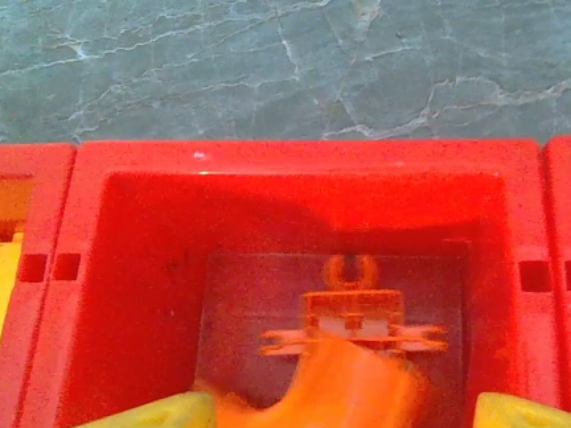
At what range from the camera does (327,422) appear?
14.0 cm

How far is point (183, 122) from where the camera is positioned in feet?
0.77

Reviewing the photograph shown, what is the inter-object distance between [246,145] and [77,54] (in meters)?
0.16

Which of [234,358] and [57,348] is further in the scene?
[234,358]

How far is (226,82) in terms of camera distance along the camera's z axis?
0.24 metres

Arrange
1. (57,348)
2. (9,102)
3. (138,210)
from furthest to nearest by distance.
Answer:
(9,102)
(138,210)
(57,348)

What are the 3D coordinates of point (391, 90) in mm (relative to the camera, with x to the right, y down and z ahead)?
(46, -53, 220)

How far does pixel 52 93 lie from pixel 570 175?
229 millimetres

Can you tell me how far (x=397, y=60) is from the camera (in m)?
0.23

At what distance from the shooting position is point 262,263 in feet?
0.66

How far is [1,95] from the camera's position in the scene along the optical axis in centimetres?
26.0

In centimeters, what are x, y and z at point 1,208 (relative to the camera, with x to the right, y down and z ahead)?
(-8.9, -0.2, 17.3)

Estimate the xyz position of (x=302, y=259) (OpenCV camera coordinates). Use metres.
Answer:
(0.007, 0.018, 0.200)

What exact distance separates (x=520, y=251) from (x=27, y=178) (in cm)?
12.9

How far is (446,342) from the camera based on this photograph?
0.18 metres

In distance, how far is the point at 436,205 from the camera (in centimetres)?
14.0

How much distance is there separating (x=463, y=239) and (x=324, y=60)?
110 mm

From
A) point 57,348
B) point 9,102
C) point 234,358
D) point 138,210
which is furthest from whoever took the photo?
point 9,102

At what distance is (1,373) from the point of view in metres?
0.13

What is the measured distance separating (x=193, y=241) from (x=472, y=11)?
0.520 ft

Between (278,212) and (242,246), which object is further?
(242,246)

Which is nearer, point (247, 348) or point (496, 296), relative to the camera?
point (496, 296)

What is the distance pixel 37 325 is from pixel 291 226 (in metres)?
0.07
